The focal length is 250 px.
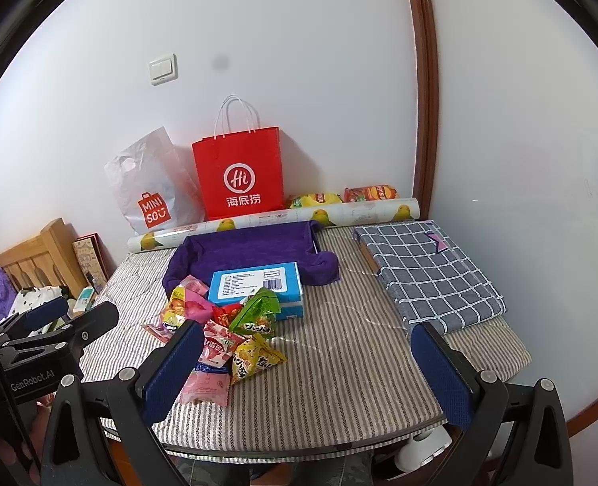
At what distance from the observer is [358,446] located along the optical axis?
22.9 centimetres

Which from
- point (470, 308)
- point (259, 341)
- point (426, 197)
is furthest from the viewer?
point (426, 197)

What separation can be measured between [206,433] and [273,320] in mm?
192

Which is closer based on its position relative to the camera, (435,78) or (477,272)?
(477,272)

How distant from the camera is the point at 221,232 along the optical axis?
0.621 m

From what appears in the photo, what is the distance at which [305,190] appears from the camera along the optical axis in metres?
0.776

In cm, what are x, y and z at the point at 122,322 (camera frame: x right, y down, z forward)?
(-37.3, 16.1, 39.8)

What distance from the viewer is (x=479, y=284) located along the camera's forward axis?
38.4 centimetres

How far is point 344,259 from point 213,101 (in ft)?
1.874

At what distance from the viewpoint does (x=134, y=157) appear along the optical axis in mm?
498

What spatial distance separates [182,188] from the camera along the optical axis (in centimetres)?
61.6

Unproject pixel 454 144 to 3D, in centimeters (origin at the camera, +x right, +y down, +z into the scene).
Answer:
(45.0, -29.3, 57.1)

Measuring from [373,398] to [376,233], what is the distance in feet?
1.250

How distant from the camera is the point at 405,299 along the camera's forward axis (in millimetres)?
368

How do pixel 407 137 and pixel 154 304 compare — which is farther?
pixel 407 137

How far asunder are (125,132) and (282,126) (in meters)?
0.521

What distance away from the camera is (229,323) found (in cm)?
34.4

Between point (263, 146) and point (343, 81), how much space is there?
1.050 feet

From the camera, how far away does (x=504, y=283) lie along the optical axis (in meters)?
0.435

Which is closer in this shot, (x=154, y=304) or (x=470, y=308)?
(x=470, y=308)

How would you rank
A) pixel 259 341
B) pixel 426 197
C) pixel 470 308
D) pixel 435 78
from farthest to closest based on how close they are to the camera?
pixel 426 197 > pixel 435 78 > pixel 470 308 > pixel 259 341

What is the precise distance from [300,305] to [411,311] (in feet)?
0.586

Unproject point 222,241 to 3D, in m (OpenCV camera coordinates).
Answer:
(-0.198, -0.004, 0.616)
